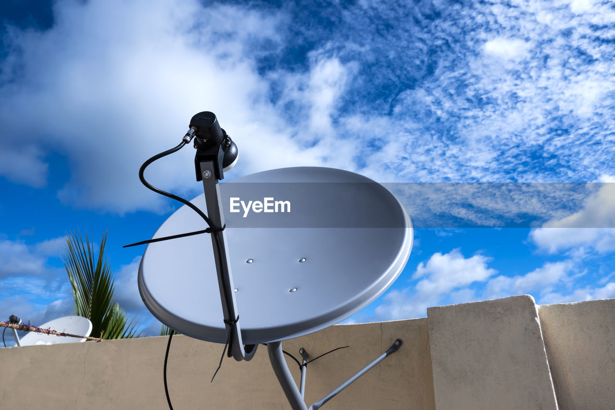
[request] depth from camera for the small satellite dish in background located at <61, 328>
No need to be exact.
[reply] 4.0 m.
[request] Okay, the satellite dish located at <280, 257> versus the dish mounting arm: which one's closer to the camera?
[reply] The dish mounting arm.
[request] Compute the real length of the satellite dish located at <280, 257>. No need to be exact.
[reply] 0.8 m.
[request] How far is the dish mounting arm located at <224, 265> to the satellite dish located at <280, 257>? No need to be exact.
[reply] 0.5 m.
